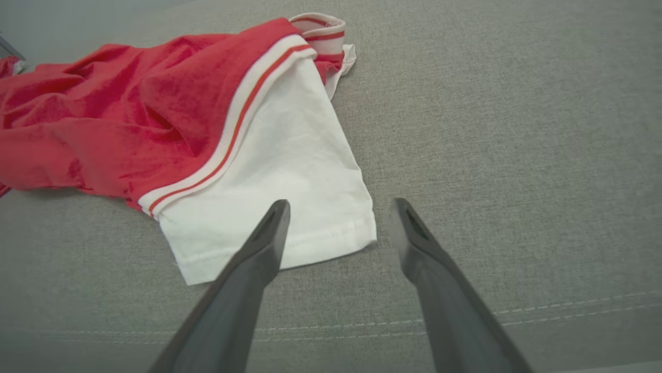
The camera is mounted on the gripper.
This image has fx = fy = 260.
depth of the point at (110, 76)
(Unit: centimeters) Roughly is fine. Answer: About 23 cm.
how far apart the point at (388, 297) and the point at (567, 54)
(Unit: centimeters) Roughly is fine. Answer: About 22 cm.
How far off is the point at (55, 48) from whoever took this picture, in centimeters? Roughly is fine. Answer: About 39 cm.
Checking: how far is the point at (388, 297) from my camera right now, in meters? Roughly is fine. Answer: About 0.14 m.
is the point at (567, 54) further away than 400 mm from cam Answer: Nope.
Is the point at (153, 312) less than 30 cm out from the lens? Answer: Yep.
